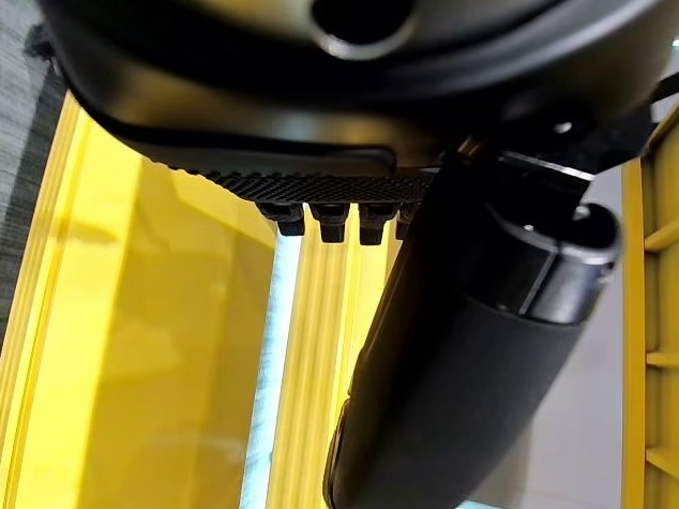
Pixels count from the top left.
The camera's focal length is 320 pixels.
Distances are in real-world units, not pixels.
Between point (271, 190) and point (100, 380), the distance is 20.4 inches.
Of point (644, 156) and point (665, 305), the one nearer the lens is point (665, 305).
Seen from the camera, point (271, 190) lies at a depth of 3.7 inches.
